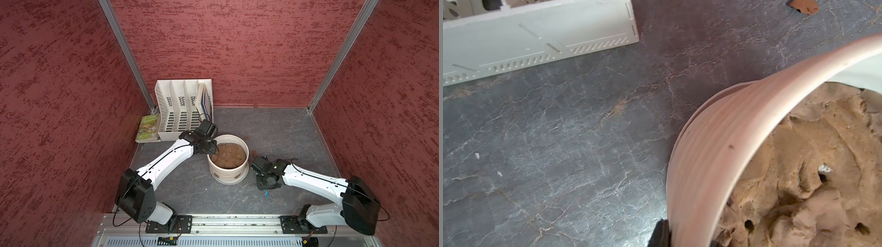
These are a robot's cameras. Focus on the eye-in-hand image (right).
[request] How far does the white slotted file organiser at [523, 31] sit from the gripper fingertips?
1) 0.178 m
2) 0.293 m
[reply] 1
